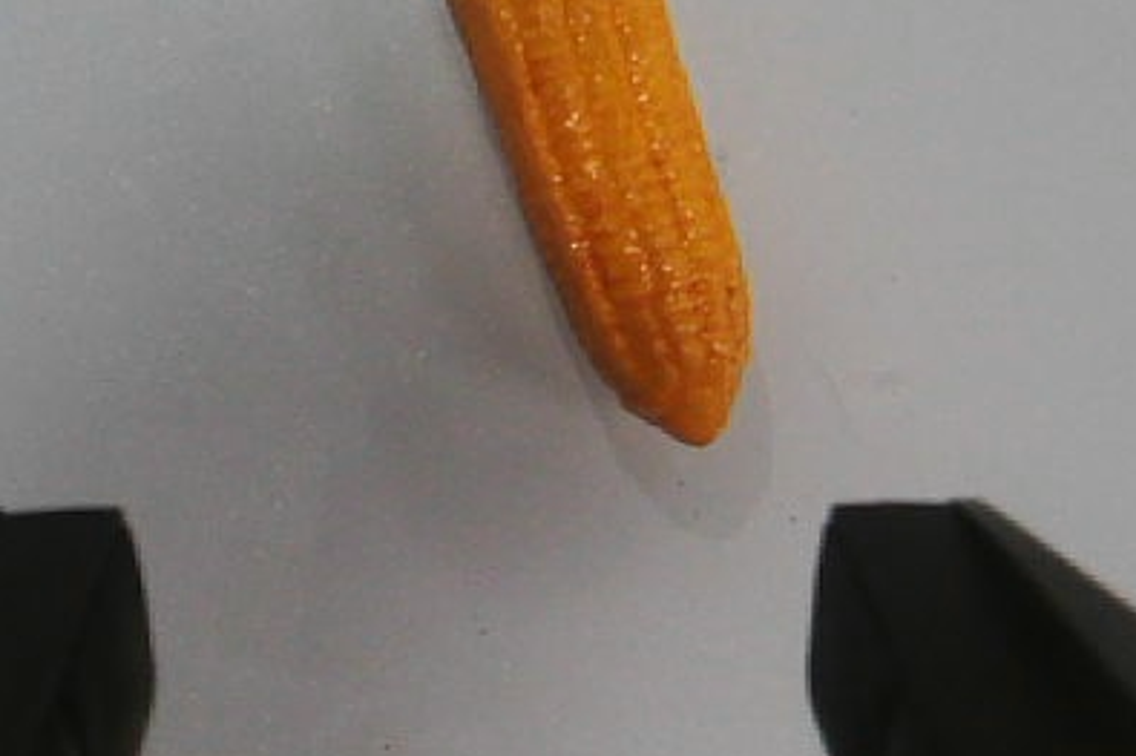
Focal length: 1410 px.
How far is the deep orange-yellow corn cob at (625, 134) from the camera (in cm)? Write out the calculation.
True span ≈ 4.2 cm
Edges: (506, 168), (700, 113)
Span in the image = √((700 − 506)² + (168 − 113)²) = 202 px
Depth = focal length × true span / span in the image = 1410 × 4.2 / 202 = 29.3 cm
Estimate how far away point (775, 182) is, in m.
0.326
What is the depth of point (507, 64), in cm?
29.7
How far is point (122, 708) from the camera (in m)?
0.104
